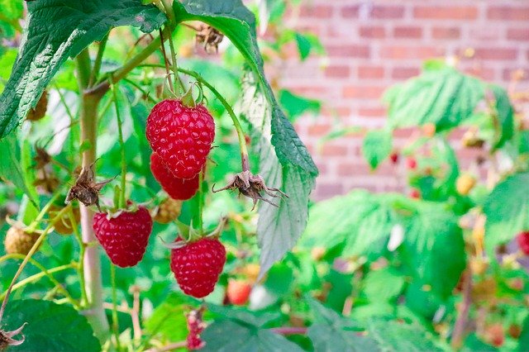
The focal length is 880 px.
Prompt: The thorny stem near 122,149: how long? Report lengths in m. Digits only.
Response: 0.043

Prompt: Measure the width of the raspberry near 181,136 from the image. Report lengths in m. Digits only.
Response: 0.020

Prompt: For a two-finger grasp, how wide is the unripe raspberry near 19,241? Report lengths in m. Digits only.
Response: 0.013

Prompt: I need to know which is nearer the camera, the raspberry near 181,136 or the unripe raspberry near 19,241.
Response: raspberry

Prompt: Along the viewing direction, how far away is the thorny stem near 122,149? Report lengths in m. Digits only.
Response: 0.294

